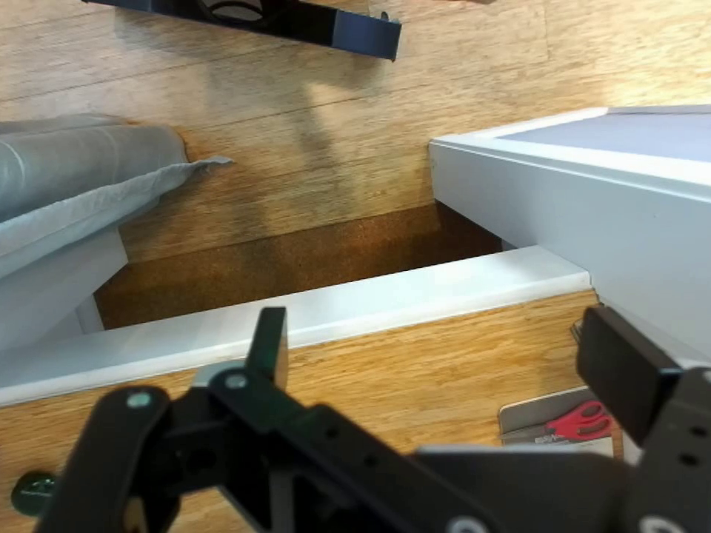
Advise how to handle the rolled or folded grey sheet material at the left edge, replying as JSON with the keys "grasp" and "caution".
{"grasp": "Hold the bulk of the material rather than its loose edge.", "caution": "Move it slowly so the loose flap doesn't snag or tear."}

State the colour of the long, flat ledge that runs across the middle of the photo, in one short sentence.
The ledge is white.

distance from pixel (447, 134) to pixel (40, 355) (centimetres)?
96.7 centimetres

what is distance between the spot near (524, 416) and pixel (568, 444)
(in centimetres)
6.6 centimetres

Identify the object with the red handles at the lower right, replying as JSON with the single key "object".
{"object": "scissors"}

I need to know: is pixel (266, 353) nearer the camera than the spot near (524, 416) is?
Yes

